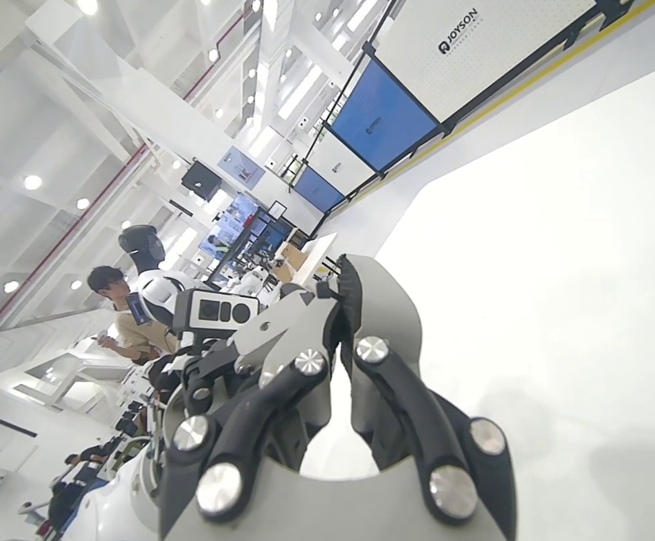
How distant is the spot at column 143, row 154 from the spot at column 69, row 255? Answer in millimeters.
Approx. 2129 millimeters.
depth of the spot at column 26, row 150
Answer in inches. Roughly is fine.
Approx. 161 inches.
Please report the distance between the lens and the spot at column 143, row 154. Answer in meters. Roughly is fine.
Approx. 5.21 meters.
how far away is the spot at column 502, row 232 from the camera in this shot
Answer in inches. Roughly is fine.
Approx. 14 inches.
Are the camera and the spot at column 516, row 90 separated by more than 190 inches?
Nope.
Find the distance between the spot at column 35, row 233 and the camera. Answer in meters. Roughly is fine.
Approx. 4.79 meters.
